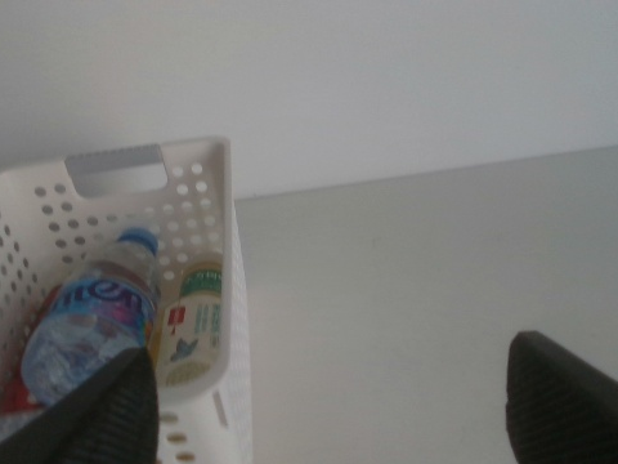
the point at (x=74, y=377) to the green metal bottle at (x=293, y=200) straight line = no green metal bottle in this image
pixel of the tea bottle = (x=192, y=328)
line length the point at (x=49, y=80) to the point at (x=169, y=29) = 0.130 meters
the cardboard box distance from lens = not in this picture
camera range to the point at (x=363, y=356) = 0.440 meters
